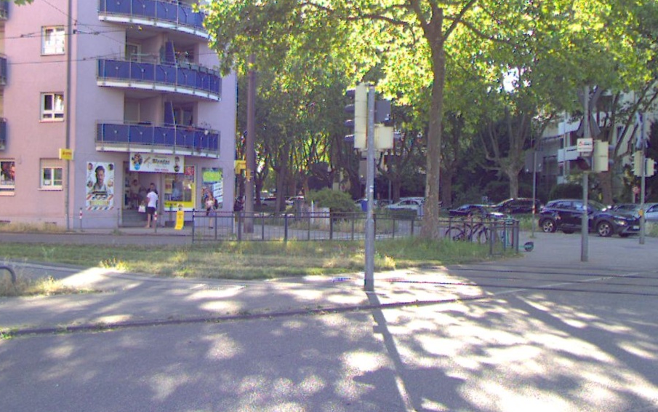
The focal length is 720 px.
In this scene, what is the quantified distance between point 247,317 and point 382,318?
1.79 meters

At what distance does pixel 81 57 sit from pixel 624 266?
899 inches

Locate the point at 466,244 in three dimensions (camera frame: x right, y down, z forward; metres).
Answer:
(3.72, 1.02, 20.17)

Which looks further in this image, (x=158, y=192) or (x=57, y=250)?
(x=158, y=192)

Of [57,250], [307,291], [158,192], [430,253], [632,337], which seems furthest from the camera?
[158,192]

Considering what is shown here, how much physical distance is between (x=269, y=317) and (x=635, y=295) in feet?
20.8

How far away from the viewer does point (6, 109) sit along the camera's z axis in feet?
99.0

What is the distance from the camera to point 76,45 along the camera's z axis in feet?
97.4

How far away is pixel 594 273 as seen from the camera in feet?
50.6

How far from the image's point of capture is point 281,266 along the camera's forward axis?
15.0 m

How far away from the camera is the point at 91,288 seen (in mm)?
11732

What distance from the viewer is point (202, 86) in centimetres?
3396

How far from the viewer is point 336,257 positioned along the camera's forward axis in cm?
1716

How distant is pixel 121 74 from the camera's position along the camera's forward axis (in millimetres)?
30782

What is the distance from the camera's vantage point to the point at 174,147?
32.5 m

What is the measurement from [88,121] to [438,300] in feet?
75.7

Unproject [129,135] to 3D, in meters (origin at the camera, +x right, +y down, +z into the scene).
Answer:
(-8.88, -2.99, 31.02)

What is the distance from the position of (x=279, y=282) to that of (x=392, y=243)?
848 cm

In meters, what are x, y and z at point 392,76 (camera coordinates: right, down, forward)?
(1.92, -3.90, 22.62)

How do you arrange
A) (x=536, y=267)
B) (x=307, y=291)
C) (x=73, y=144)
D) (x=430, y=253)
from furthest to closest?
1. (x=73, y=144)
2. (x=430, y=253)
3. (x=536, y=267)
4. (x=307, y=291)

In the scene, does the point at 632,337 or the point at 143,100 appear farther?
the point at 143,100

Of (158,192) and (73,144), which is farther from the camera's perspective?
(158,192)

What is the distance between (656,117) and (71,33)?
48007mm
